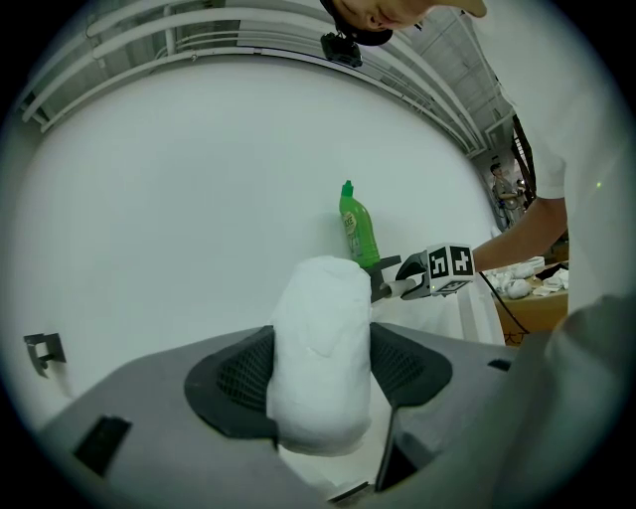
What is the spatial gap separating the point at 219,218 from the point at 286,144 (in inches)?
12.53

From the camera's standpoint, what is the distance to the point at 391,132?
2.324 feet

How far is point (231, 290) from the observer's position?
292 millimetres

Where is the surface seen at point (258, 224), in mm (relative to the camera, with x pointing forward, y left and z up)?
(343, 147, 65)

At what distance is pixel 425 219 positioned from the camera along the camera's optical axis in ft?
2.006

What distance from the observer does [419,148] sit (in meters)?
0.820

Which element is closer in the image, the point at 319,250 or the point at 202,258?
the point at 202,258

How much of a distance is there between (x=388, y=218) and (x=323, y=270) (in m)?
0.499

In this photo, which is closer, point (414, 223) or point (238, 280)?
point (238, 280)

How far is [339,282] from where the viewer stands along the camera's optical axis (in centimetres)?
8.8

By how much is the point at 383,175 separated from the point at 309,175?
332 mm

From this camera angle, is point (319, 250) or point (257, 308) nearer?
point (257, 308)

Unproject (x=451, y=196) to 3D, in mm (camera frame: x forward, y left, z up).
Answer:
(845, -958, 399)

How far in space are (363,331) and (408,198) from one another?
2.275 feet

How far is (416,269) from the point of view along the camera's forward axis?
347mm

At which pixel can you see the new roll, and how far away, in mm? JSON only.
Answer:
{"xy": [321, 327], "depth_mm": 71}

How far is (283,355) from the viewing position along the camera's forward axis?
6.7cm

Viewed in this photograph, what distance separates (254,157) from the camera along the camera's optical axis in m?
0.372
